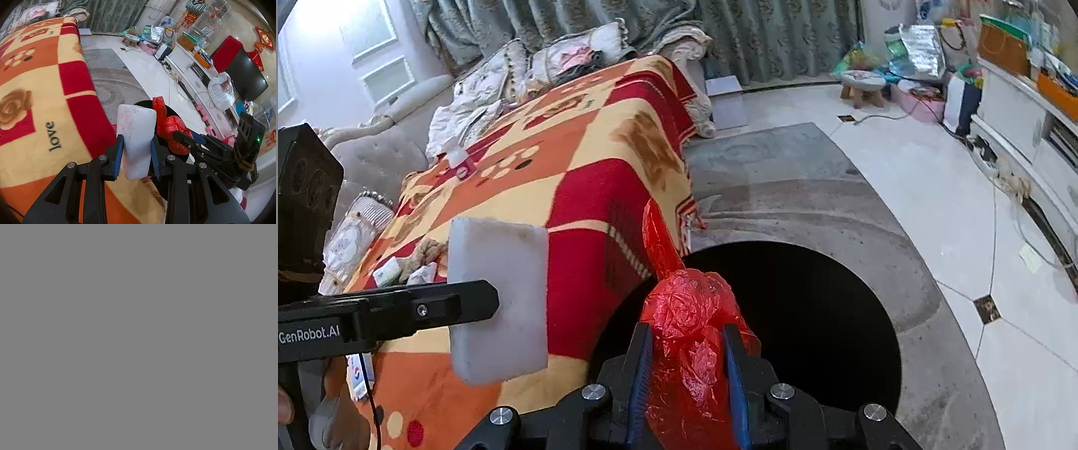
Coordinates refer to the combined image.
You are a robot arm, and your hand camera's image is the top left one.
> Need the farther of pixel 187,132 and pixel 203,93 from the camera.
Pixel 203,93.
> Compared with the white cabinet located at 193,75, is pixel 119,188 closer to the camera? (Y/N)
Y.
> How far is the white cabinet located at 193,75 located from pixel 85,127? A rough figure will do.
1.5 m.
> Estimate depth: pixel 108,24. A rough figure will do.
1.4 m.
